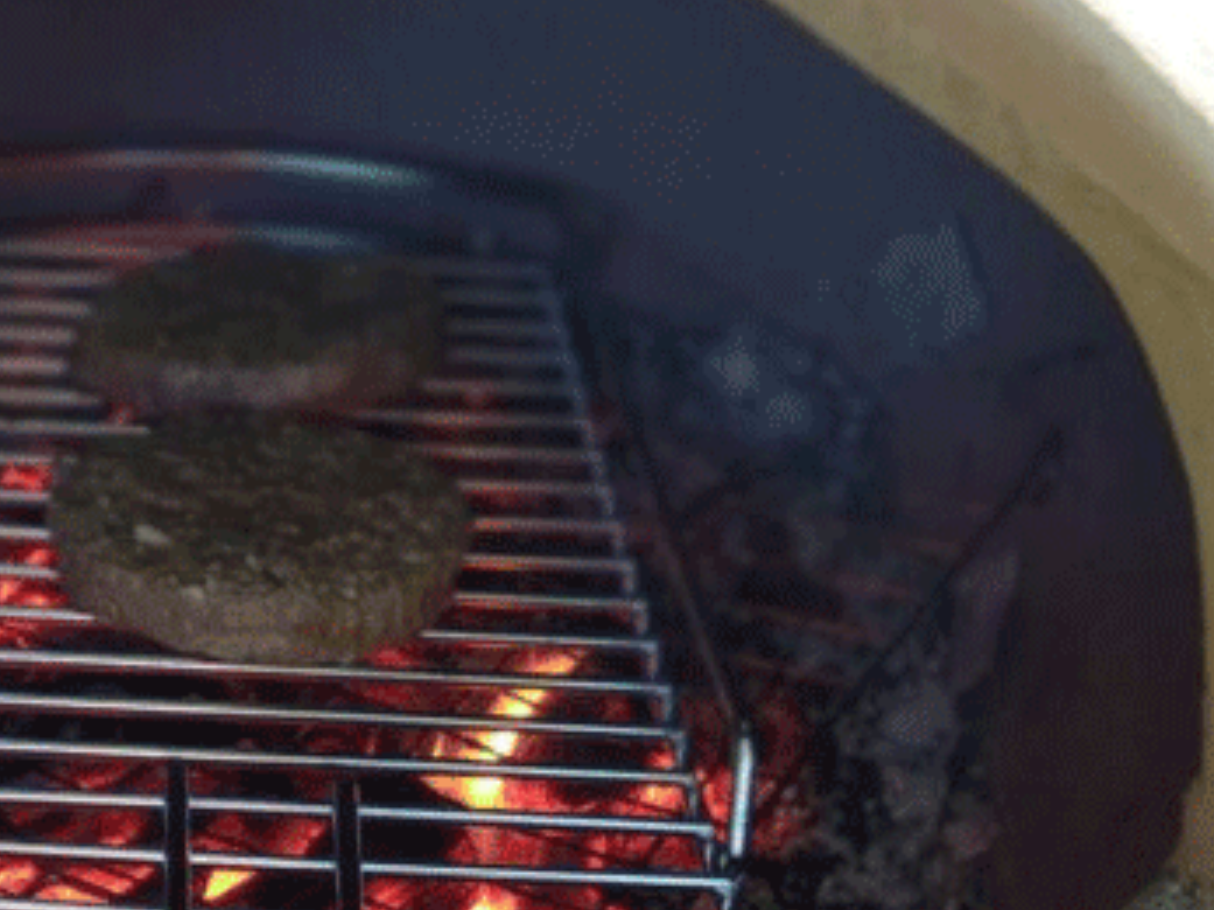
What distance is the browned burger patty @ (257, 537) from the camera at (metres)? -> The camera is 0.713 metres from the browned burger patty @ (257, 537).
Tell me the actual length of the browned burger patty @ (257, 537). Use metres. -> It's about 0.096 metres long.
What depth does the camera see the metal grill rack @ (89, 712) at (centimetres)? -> Roughly 68.2 centimetres.
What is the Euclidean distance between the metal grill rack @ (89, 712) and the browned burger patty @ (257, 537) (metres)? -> It's about 0.062 metres.
